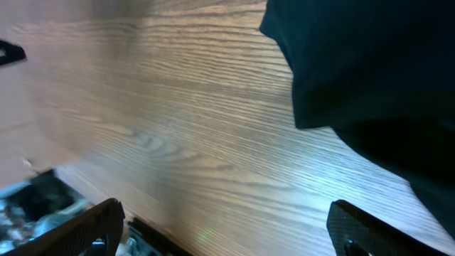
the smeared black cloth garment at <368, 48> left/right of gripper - Right.
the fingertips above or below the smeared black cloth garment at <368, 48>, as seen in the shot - Below.
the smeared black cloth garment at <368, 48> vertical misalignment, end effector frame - Up: 5.5 centimeters.
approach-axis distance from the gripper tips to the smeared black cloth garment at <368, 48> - 9.3 centimeters.
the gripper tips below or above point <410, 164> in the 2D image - Below.
